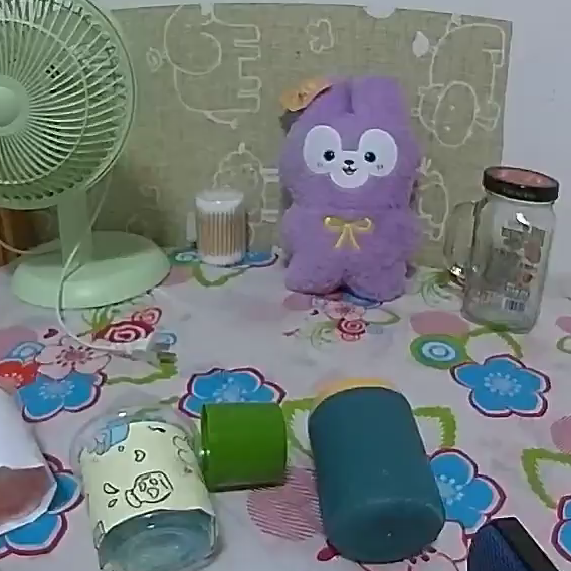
> Counting sideways only, which of the green fan or the teal cylinder at (382, 512) sits farther from the right side of the frame?
The green fan.
> If I stand where the camera is, which way do I move my hand to go from the green fan to the purple plush, left or right?
Right.
> Is the statement that the teal cylinder at (382, 512) outsizes the purple plush in real life untrue?
Yes.
> If only a small saucer is free to put one down on, which would fit on it more easily, the purple plush or the teal cylinder at (382, 512)?
The teal cylinder.
> Scanning the photo bottom row first and moving up, which gets encountered later, the teal cylinder at (382, 512) or the green fan?
The green fan.
> To push the teal cylinder at (382, 512) off the farther of the photo's left and right edges, which side of it do I poke, left or right?
Right.
